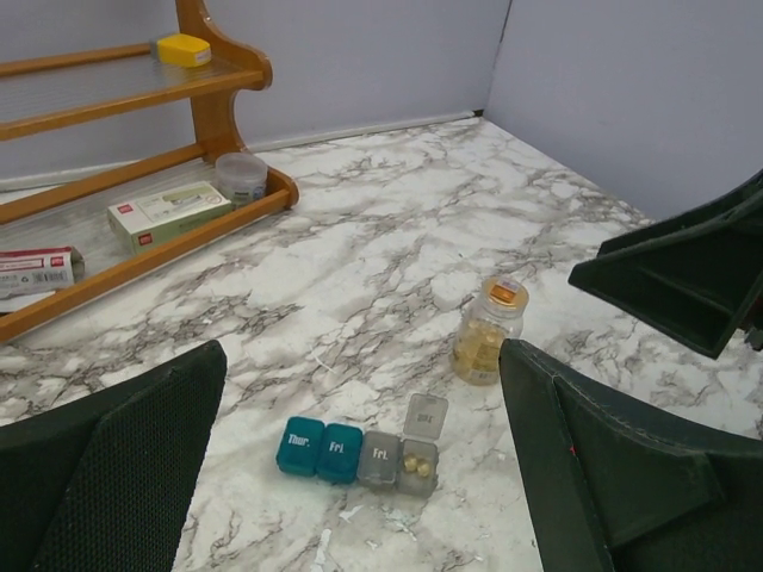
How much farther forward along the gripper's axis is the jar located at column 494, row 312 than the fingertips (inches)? Projected onto the approach axis, the distance from the fingertips to the jar located at column 494, row 312 comes to 5.7 in.
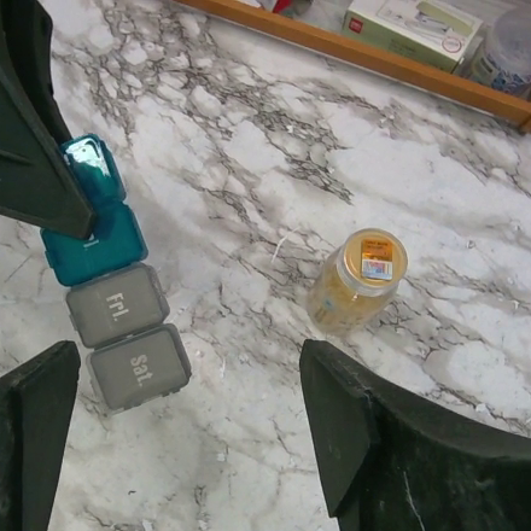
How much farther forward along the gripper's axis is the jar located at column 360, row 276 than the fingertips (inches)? Projected onto the approach axis, the distance from the fingertips to the jar located at column 360, row 276 comes to 4.0 in.
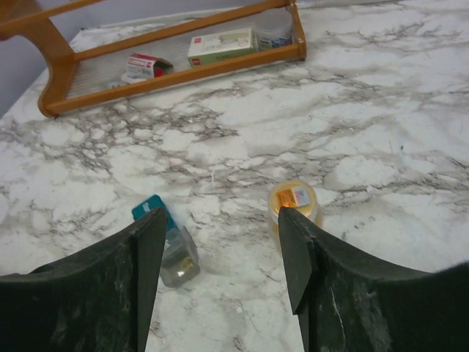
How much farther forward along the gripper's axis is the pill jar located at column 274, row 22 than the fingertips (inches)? Projected onto the approach axis, the distance from the fingertips to the pill jar located at column 274, row 22 comes to 15.8 in.
